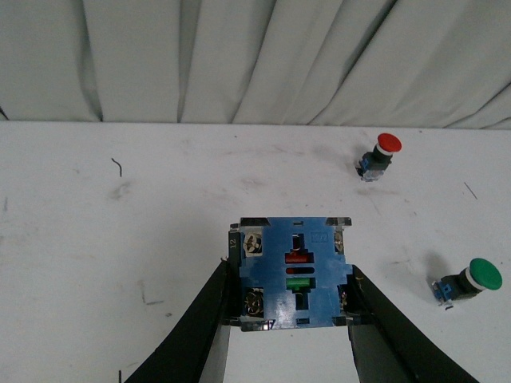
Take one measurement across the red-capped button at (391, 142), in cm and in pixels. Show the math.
Physical size ~ 3.2 cm
Opposite edges: (378, 142), (400, 142)
Size in the image = 400 - 378 = 22 px
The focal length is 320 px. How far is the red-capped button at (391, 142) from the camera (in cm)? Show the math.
Distance = focal length * physical size / size in the image = 320 * 3.2 / 22 = 46.5 cm
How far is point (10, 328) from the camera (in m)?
0.285
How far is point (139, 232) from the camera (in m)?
0.370
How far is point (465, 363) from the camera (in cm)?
36.4
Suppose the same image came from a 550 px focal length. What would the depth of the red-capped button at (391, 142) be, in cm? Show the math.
Distance = focal length * physical size / size in the image = 550 * 3.2 / 22 = 80.0 cm
